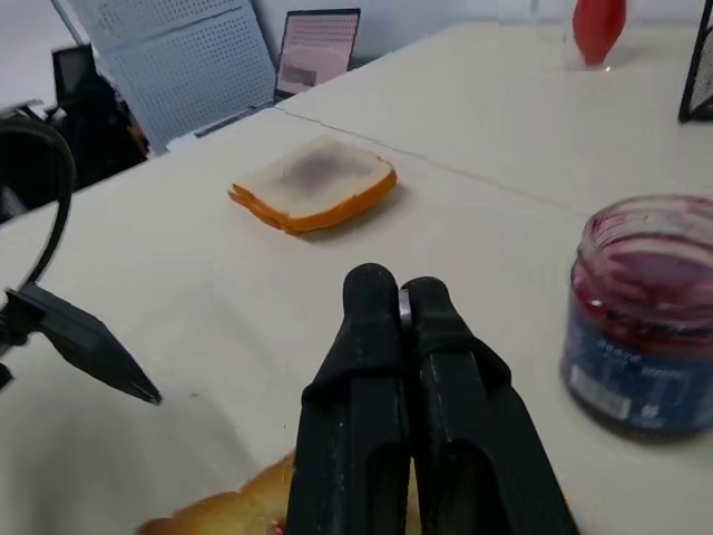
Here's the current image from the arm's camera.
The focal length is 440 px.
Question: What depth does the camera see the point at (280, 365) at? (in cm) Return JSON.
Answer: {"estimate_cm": 24.0}

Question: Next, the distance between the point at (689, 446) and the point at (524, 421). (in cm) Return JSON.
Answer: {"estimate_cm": 15.0}

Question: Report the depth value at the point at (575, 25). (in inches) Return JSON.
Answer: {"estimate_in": 17.8}

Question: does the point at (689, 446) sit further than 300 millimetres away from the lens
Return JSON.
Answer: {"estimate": false}

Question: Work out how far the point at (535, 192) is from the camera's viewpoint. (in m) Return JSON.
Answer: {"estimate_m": 0.314}

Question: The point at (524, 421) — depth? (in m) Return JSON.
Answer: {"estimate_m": 0.063}

